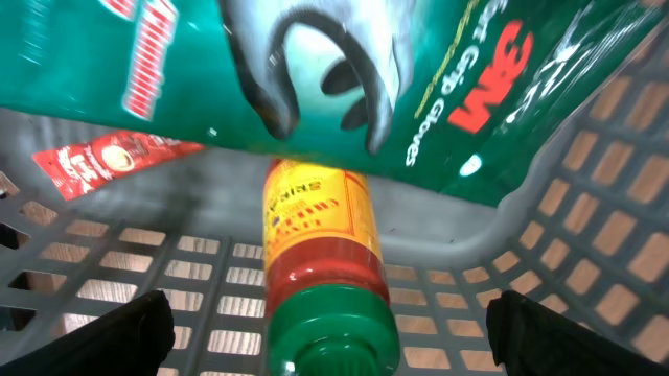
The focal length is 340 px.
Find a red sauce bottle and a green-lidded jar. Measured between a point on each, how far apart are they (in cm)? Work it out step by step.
Red sauce bottle: pixel (321, 236), depth ≈ 12.0 cm
Green-lidded jar: pixel (332, 329), depth ≈ 9.4 cm
Difference across the image ≈ 2.3 cm
Depth difference = 12.0 - 9.4 = 2.6 cm
Straight-line distance = √(difference across the image² + depth difference²) = √(2.3² + 2.6²) = 3.5 cm
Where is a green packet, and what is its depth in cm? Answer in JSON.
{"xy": [419, 92], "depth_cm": 15.9}
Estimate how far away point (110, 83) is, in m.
0.098
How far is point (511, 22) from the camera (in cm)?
16.1
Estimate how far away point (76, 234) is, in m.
0.210
